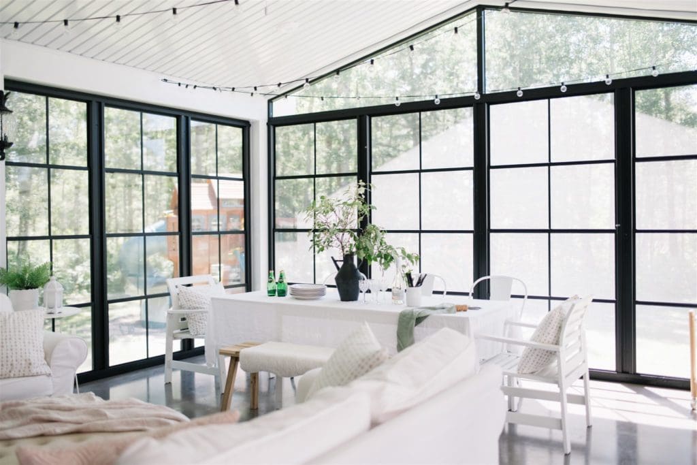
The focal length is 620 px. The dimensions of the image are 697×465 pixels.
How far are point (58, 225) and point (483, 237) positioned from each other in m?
3.64

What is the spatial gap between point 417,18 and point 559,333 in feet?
11.1

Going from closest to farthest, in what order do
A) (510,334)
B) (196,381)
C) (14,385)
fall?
1. (14,385)
2. (510,334)
3. (196,381)

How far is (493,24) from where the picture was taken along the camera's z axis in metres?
5.54

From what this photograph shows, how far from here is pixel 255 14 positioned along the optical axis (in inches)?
196

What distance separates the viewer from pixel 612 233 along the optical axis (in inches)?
200

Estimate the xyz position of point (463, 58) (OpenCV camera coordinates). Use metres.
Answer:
(1.06, -1.60, 5.69)

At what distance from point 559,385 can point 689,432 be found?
1.01 metres

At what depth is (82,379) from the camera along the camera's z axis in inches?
204

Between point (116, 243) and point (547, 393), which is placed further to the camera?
point (116, 243)

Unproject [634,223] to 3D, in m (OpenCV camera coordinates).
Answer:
(2.31, -0.07, 5.00)

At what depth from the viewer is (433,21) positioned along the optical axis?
227 inches

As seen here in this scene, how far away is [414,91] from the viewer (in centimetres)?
593

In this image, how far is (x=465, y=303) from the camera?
4.26 m

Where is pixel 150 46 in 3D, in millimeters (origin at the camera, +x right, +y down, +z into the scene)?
(-1652, -1548, 5152)

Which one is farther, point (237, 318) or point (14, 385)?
point (237, 318)

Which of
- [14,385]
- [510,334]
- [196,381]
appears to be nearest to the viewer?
[14,385]

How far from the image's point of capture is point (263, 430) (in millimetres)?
1436

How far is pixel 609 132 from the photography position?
512cm

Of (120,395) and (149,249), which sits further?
(149,249)

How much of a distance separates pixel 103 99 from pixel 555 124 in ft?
12.8

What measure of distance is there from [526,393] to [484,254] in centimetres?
203

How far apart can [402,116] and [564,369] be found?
3.21m
